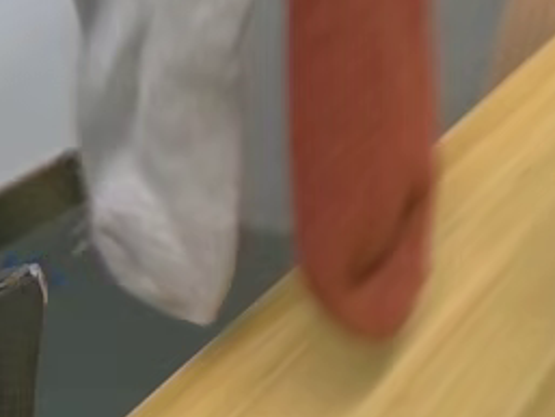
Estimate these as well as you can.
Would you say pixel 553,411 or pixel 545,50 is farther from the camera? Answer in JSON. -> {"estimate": "pixel 545,50"}
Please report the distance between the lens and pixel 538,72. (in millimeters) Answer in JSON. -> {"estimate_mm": 474}
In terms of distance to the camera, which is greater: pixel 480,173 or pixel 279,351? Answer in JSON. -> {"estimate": "pixel 480,173"}
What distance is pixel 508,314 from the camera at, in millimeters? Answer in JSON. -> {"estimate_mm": 347}
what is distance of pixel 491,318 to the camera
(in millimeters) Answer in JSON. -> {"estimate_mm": 345}
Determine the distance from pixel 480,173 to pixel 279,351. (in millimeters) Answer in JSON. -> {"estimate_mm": 147}
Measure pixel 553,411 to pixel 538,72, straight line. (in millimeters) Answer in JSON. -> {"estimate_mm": 222}
